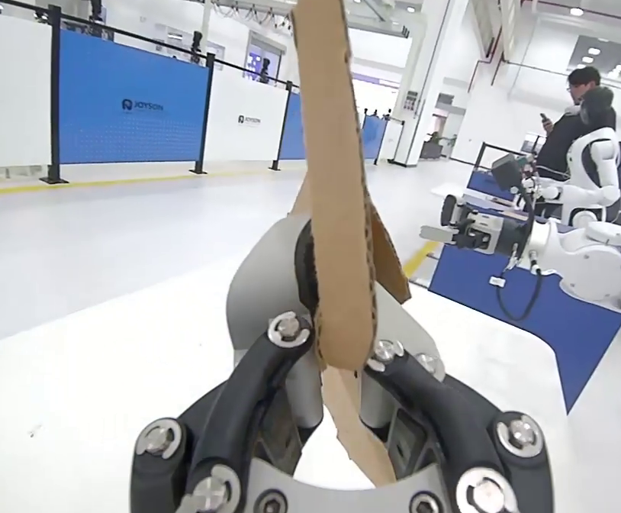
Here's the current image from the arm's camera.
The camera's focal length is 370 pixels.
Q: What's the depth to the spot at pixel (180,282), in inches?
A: 23
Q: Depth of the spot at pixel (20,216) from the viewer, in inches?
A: 84
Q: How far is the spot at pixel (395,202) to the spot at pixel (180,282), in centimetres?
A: 423
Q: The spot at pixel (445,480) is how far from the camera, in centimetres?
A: 6
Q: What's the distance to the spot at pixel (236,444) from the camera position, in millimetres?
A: 69
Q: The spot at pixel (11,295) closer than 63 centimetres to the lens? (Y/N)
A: N
